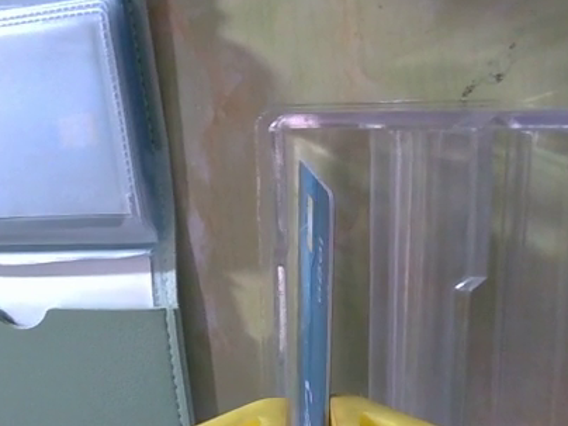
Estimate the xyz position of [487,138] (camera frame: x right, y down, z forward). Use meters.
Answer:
(0.048, -0.018, 0.127)

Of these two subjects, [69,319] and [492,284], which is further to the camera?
[69,319]

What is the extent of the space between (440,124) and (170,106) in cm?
7.1

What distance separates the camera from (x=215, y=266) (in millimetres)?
154

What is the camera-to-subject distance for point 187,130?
0.487ft

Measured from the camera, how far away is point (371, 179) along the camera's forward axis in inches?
5.35

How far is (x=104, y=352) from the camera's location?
160 mm

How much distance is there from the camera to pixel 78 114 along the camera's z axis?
143 mm

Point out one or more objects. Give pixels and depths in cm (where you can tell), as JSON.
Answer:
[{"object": "card holder", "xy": [44, 390], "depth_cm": 16.9}, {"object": "clear plastic tray", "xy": [522, 121]}, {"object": "blue credit card", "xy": [314, 277]}]

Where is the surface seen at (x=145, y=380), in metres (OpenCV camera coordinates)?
(-0.040, 0.048, 0.158)

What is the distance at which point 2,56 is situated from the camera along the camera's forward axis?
145 millimetres

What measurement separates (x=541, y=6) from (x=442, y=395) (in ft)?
0.320

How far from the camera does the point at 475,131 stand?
0.127 meters

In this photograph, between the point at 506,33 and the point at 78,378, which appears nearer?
the point at 506,33

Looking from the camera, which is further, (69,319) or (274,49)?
(69,319)

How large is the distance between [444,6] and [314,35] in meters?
0.032

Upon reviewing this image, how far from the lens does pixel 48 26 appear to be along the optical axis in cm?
14.0
